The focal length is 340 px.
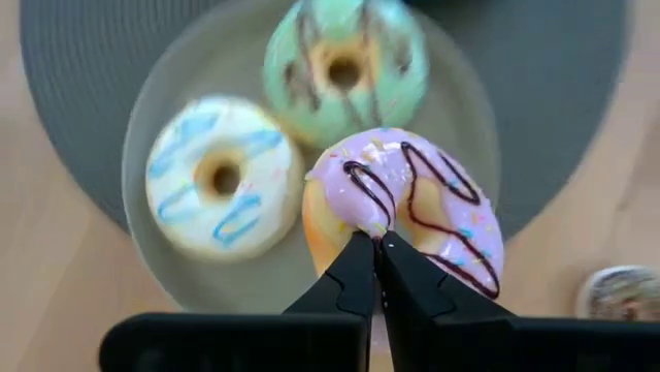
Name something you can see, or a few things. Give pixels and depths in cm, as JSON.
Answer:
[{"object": "grey plate", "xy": [139, 155], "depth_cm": 17.4}, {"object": "cream donut", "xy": [219, 176], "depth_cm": 16.9}, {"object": "pink donut", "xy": [413, 211], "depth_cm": 12.2}, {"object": "green donut", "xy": [342, 70], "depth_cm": 17.0}]

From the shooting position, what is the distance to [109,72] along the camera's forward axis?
8.00 inches

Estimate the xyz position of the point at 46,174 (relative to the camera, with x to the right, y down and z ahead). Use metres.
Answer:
(-0.173, -0.009, 0.200)

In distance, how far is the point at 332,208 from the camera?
0.363 ft

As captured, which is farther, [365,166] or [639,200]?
[639,200]

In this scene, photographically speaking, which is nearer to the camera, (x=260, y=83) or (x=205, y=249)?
(x=205, y=249)

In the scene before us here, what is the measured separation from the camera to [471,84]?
0.20 meters

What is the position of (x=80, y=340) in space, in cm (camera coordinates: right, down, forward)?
(-14.5, 8.7, 19.1)

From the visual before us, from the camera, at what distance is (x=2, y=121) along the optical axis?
204 mm

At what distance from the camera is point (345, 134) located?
16.3 centimetres

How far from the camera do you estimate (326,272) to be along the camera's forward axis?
0.245 ft

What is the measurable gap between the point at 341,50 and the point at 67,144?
0.568 feet

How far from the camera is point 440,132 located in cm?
18.8

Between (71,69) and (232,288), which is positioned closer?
(232,288)

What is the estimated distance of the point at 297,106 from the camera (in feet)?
0.54

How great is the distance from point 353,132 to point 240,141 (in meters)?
0.06

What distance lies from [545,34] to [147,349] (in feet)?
0.82

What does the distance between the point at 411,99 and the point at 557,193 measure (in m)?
0.10
